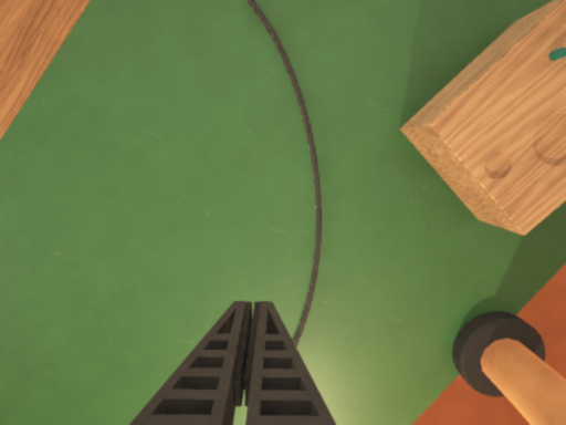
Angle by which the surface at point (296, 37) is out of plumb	90°
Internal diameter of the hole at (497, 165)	0.022 m
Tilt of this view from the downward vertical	10°
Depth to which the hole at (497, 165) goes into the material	0.004 m
